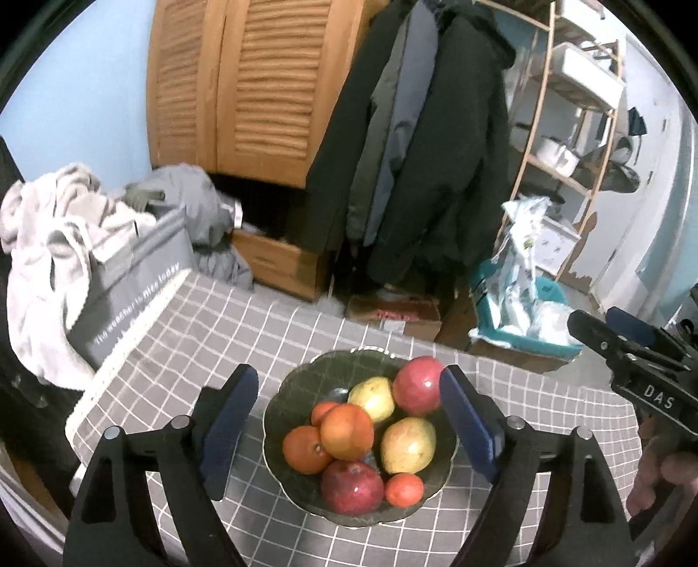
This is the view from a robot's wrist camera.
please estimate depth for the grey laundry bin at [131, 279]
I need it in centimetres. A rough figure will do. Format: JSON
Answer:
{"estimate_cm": 35}
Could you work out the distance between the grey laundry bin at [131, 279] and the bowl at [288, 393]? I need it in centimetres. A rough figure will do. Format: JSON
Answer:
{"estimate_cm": 33}
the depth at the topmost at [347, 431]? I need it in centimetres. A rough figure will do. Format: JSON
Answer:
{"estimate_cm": 25}
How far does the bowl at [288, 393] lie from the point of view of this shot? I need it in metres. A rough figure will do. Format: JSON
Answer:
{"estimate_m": 0.33}
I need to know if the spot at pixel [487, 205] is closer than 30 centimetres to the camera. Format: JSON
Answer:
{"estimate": false}
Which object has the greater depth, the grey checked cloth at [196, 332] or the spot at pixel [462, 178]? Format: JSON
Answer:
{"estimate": "spot at pixel [462, 178]"}
